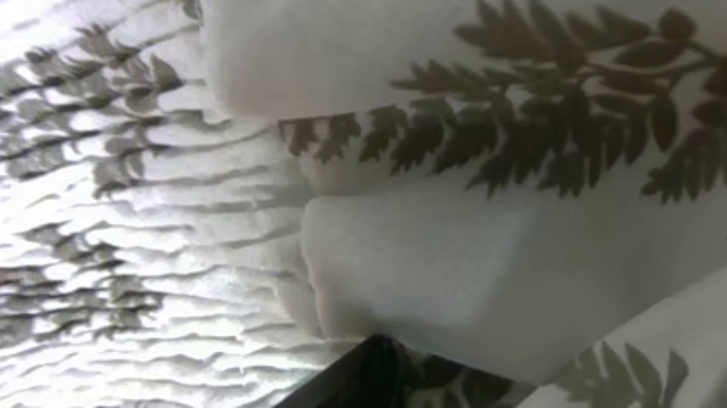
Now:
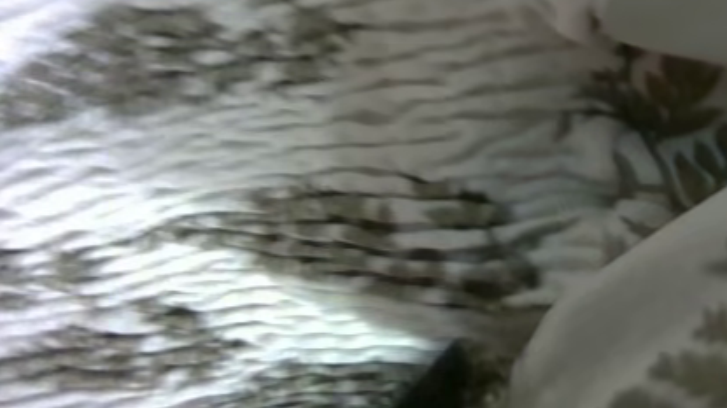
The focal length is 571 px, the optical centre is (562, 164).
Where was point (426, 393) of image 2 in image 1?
on the gripper
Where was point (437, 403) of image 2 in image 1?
on the gripper
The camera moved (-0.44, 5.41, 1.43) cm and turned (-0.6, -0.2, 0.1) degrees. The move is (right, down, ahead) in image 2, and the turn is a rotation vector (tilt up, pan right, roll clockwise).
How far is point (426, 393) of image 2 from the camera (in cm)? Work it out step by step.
In image 1: it moves with the camera, so can't triangulate
Depth by eye ~ 7.1 cm
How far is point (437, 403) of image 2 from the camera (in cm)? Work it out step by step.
In image 1: it moves with the camera, so can't triangulate
Depth by eye ~ 6.9 cm
